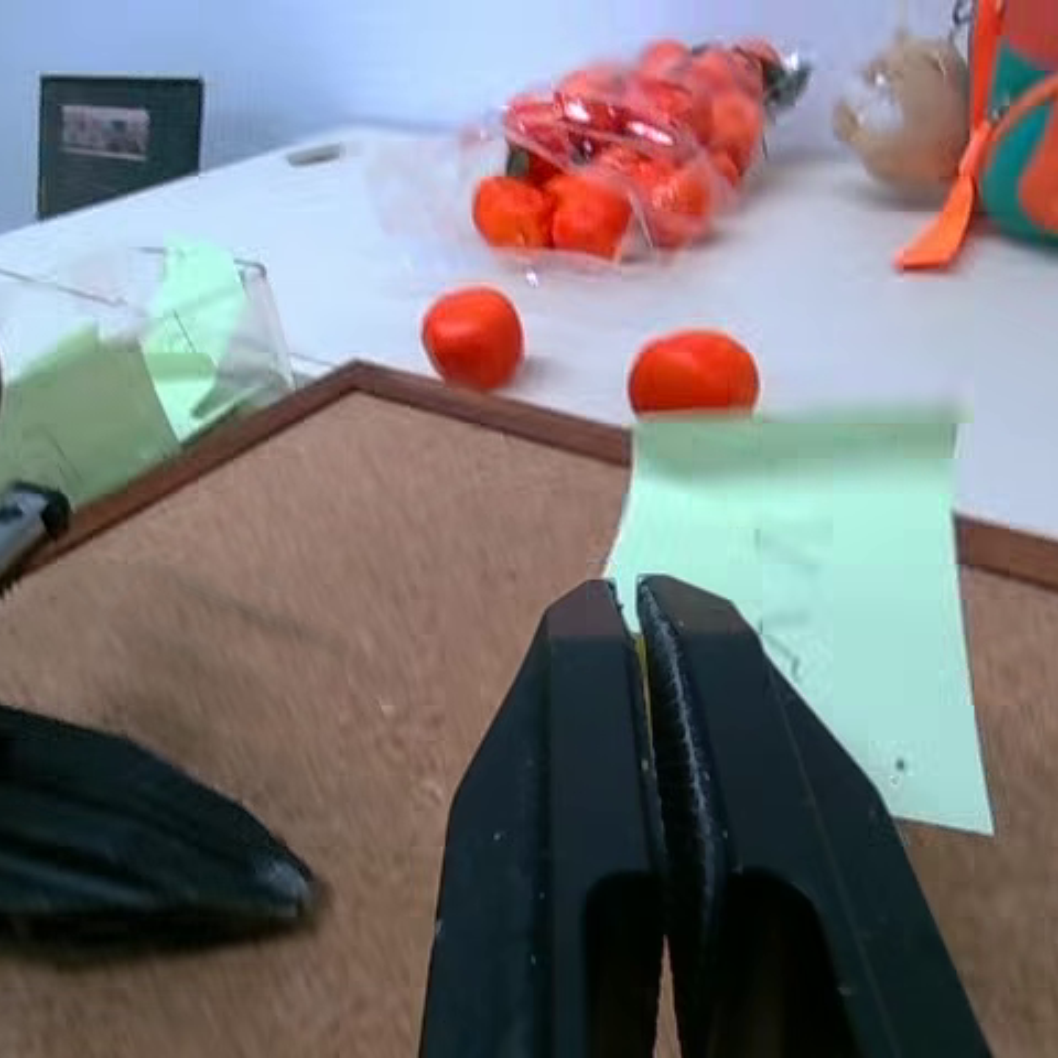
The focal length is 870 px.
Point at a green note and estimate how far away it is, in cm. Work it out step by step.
Location: (201, 303)
Opposite edges: (146, 335), (227, 344)
Size in pixels = √((227 - 146)² + (344 - 335)²) = 81 px
Physical size ≈ 2.9 cm
Depth = focal length · physical size / size in pixels = 870 · 2.9 / 81 = 31.1 cm
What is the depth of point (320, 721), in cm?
18.6
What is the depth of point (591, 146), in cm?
45.7
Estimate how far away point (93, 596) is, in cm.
23.3
